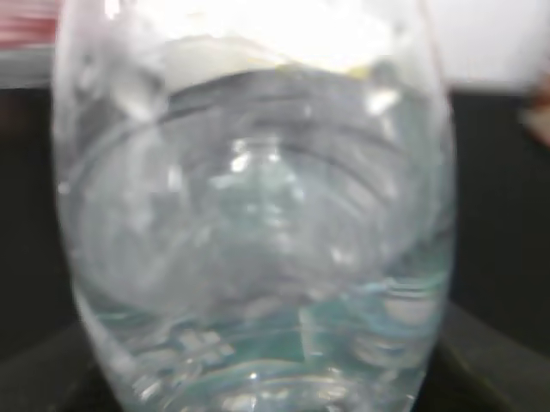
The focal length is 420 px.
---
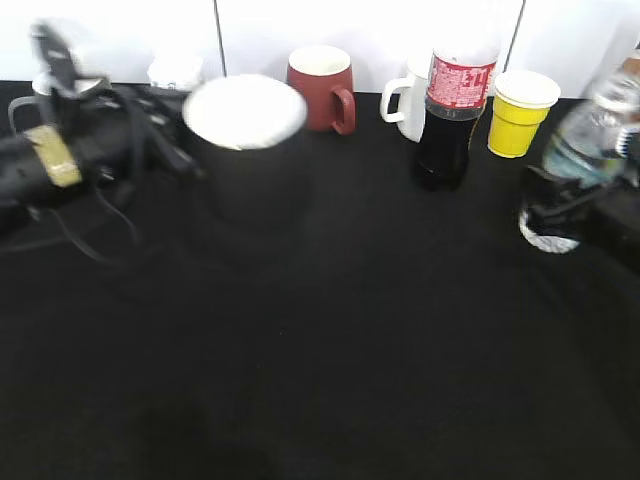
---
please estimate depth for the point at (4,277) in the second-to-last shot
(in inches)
around 7.1 inches
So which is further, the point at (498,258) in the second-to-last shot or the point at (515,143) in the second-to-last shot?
the point at (515,143) in the second-to-last shot
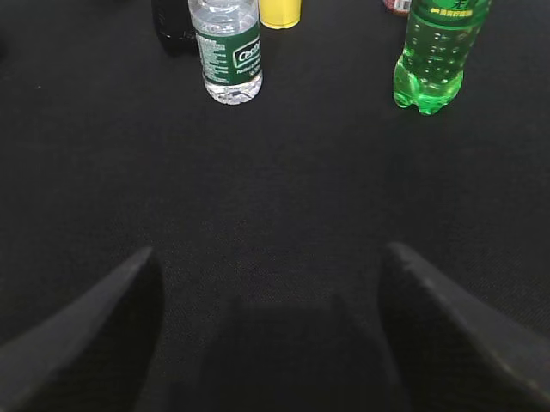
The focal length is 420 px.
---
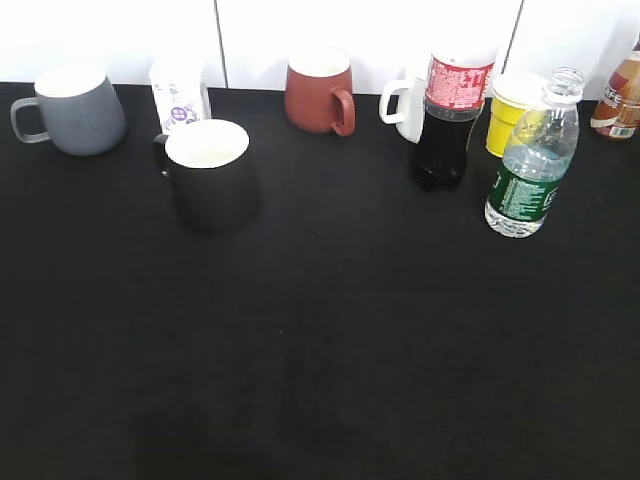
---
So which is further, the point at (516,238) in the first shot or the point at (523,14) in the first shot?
the point at (523,14) in the first shot
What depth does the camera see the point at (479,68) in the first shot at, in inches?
around 13.3 inches
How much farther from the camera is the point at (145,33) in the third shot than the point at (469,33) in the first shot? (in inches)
6.2 inches
